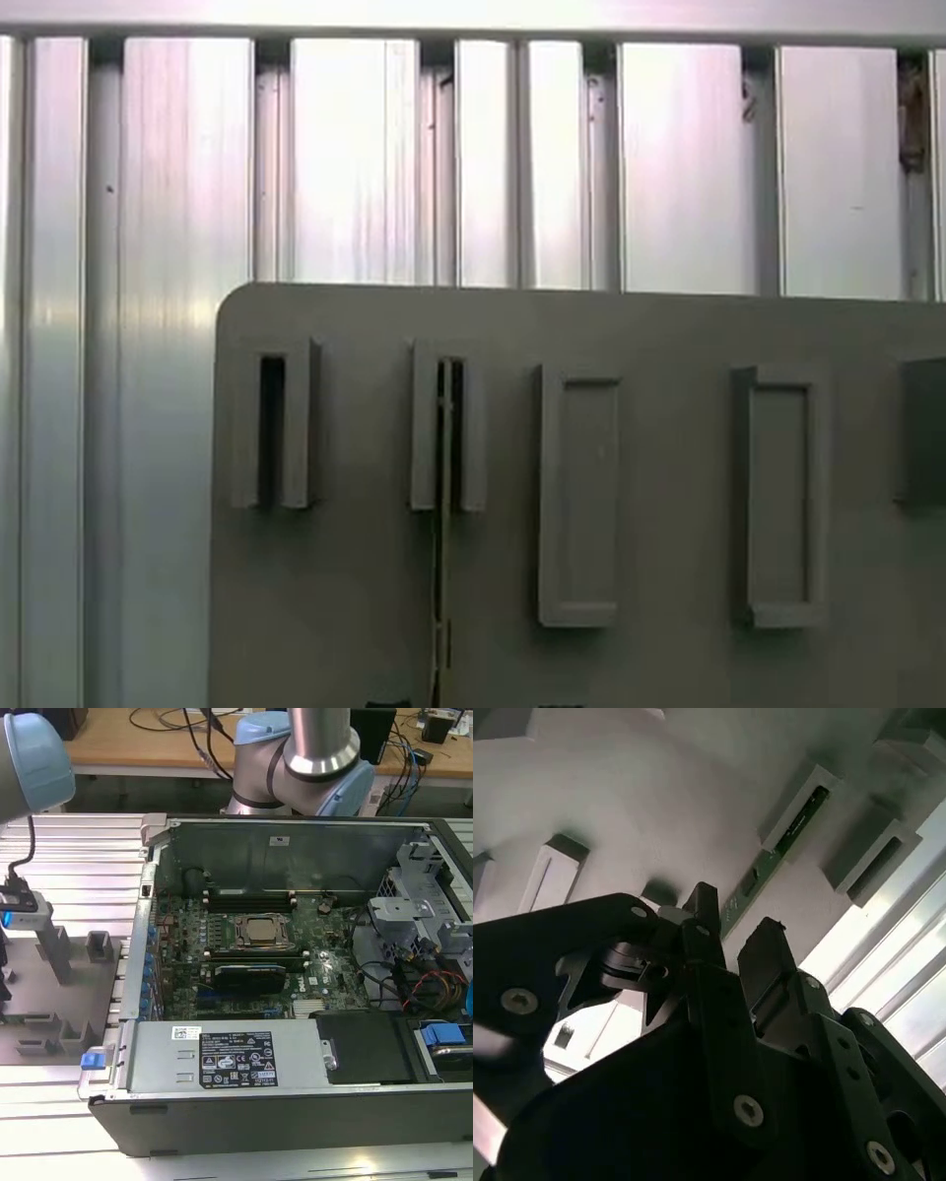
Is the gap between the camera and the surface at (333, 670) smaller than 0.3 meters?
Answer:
yes
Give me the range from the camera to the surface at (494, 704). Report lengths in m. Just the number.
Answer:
0.187
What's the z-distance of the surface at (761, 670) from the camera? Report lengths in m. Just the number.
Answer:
0.194
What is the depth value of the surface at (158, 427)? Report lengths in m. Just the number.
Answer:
0.194
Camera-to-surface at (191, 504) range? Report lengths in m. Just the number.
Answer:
0.192
